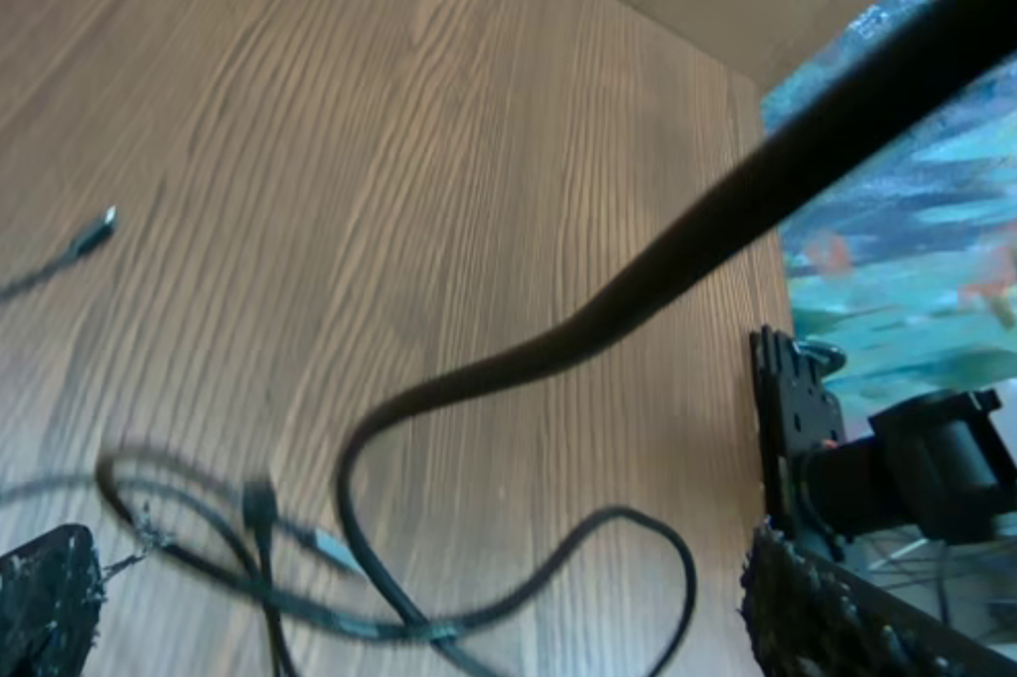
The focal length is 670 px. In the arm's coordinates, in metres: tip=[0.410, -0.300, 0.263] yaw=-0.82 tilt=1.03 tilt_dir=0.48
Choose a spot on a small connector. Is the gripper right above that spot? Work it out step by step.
Small connector: pixel (97, 231)
Going straight down, the gripper lands at: (193, 656)
Error right in the image ≈ -0.092 m
Error up in the image ≈ 0.216 m
Image right, in the arm's axes = (cos(yaw), sin(yaw)) = (cos(-0.82), sin(-0.82)) = (0.682, -0.731)
Image up, in the arm's axes = (-sin(yaw), cos(yaw)) = (0.731, 0.682)
Move = error right * image right + error up * image up = -0.092 * (0.682, -0.731) + 0.216 * (0.731, 0.682) = (0.095, 0.215) m
New position = tip + move = (0.410, -0.300) + (0.095, 0.215) = (0.505, -0.085) m
Distance to move = sqrt(0.095^2 + 0.215^2) = 0.235 m
Lined up (within 0.02 m)? 0.235 >= 0.02, so no
